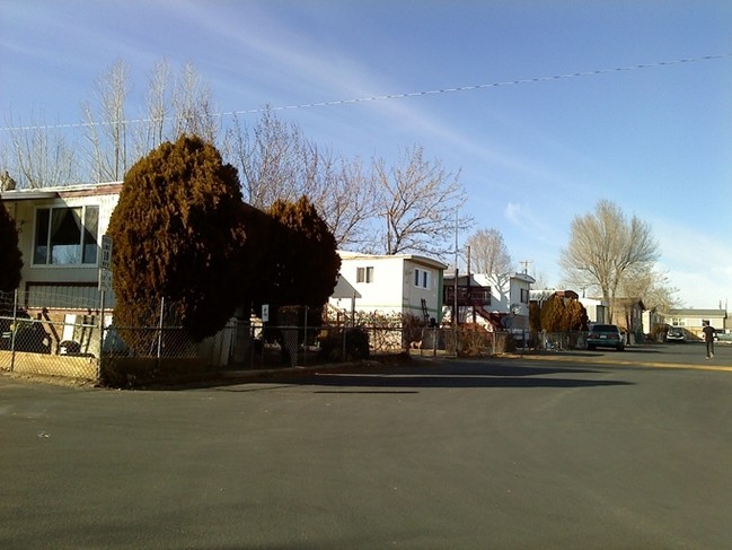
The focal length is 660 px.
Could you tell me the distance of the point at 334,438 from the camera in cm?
889

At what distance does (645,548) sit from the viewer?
5.08m

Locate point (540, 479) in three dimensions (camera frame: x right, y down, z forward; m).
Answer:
(1.87, 2.18, 7.10)

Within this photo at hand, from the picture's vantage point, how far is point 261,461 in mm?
7423

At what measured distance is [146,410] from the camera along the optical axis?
10667mm

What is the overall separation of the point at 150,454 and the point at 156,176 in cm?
901

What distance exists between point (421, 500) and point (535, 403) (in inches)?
310

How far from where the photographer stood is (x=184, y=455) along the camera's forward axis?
298 inches

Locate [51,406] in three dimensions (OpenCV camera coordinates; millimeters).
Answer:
(-5050, 2100, 10669)

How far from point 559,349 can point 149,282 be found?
110 ft

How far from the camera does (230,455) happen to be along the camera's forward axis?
7642mm

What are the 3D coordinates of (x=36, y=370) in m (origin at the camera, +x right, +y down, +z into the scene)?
(-7.02, 2.05, 14.18)

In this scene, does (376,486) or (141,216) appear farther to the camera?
(141,216)

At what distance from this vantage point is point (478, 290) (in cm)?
5552

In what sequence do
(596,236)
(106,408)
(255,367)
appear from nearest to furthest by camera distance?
1. (106,408)
2. (255,367)
3. (596,236)

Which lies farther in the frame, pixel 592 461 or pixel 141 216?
pixel 141 216

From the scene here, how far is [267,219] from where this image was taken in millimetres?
19815

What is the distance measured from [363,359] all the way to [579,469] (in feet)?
49.3

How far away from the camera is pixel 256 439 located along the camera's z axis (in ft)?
28.3

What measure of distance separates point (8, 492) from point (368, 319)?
26944mm

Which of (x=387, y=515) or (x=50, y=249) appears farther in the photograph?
(x=50, y=249)

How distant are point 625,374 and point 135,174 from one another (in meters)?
16.6

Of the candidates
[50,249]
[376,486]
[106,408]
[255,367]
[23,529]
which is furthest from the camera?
[50,249]
